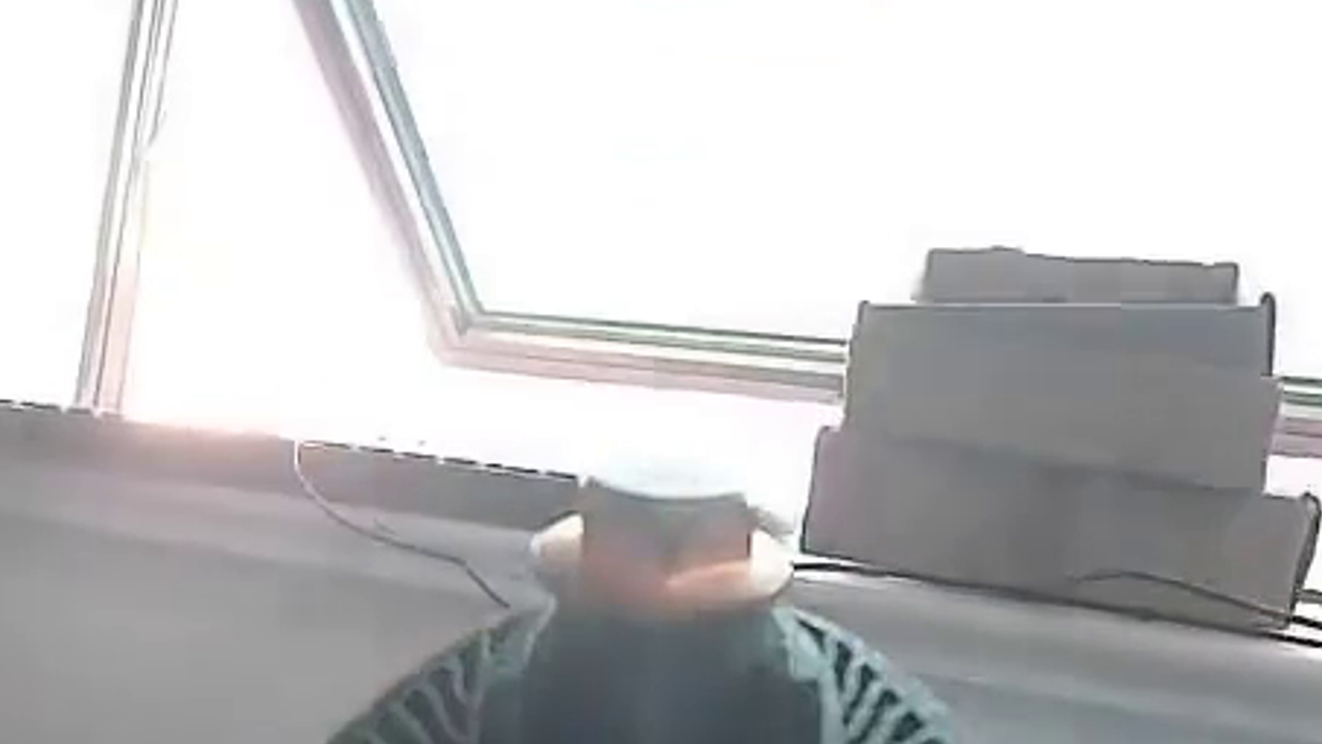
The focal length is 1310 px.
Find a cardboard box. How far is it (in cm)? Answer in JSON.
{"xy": [900, 503], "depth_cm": 49.9}
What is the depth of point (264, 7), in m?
0.88
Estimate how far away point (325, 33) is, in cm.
85.1
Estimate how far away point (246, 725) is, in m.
0.63
